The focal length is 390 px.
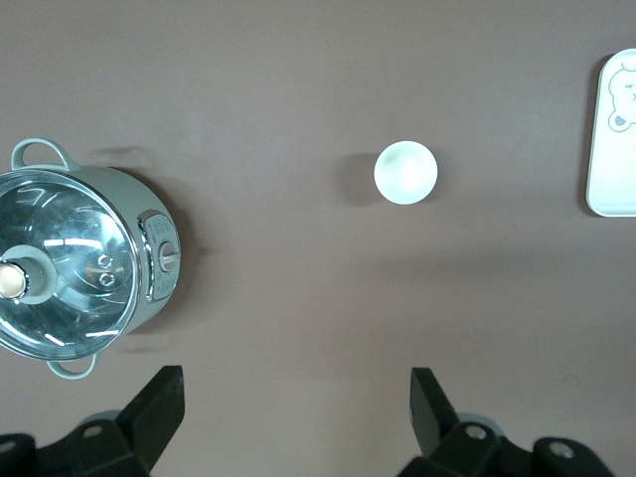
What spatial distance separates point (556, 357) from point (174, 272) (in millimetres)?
583

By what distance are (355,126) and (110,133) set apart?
0.359m

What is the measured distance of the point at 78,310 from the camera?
517mm

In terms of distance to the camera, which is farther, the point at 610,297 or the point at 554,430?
the point at 554,430

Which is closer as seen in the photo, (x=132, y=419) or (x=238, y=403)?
(x=132, y=419)

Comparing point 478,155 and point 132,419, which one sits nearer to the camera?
point 132,419

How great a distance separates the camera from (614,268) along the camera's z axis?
1.838 feet

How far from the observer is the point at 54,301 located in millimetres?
509

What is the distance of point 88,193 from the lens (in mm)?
447

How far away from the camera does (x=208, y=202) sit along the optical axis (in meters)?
0.574

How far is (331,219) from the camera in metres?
0.570

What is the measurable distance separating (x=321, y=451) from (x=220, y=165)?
0.489 metres

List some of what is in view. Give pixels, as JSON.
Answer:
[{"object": "glass lid", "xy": [79, 264]}]

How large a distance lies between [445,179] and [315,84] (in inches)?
8.97

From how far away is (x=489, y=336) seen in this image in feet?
1.927

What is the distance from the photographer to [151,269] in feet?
1.548

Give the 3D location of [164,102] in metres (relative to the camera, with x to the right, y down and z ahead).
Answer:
(-0.226, -0.202, 0.553)

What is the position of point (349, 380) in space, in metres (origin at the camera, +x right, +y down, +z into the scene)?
(0.045, 0.219, 0.612)
